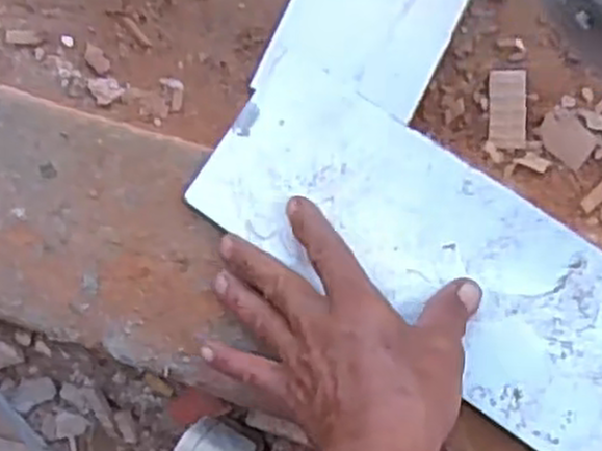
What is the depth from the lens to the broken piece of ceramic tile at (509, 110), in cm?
54.4
